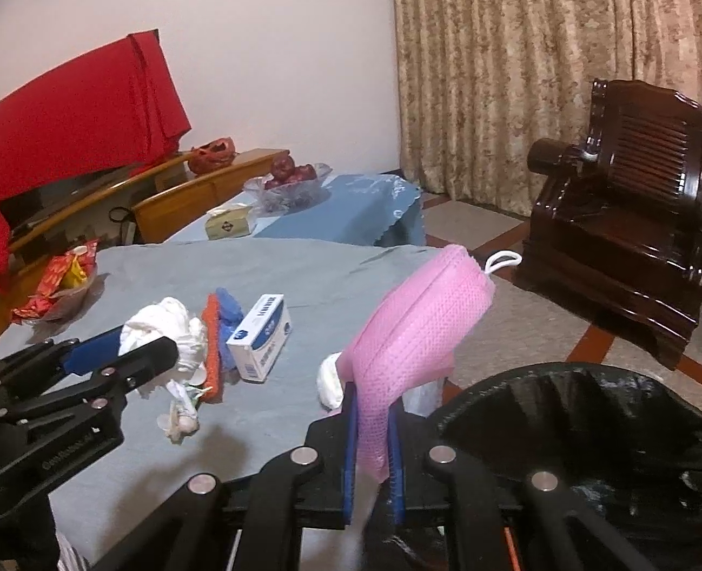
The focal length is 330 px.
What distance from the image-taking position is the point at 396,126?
8.187 ft

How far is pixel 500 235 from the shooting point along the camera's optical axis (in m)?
1.757

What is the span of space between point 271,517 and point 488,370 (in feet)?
3.413

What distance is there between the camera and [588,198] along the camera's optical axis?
4.057 ft

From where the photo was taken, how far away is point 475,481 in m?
0.059

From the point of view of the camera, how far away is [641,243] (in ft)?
2.737

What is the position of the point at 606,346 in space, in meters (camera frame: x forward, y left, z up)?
(0.925, -0.916, -0.207)

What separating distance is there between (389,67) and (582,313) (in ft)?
7.384

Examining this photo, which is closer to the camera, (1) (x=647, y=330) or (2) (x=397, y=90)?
(1) (x=647, y=330)

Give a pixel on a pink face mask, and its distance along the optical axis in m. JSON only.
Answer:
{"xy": [414, 327], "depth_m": 0.108}

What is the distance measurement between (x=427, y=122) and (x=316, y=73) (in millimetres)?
917

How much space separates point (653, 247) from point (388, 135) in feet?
6.993

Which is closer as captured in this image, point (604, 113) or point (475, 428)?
point (475, 428)

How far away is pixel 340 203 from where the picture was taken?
905 mm

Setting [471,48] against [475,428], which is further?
[471,48]

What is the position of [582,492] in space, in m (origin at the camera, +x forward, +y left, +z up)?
(0.265, -0.273, -0.243)

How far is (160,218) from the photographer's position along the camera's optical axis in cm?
131.3

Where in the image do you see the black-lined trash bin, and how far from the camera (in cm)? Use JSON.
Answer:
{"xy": [603, 457], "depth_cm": 25.7}

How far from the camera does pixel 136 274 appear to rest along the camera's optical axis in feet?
2.370
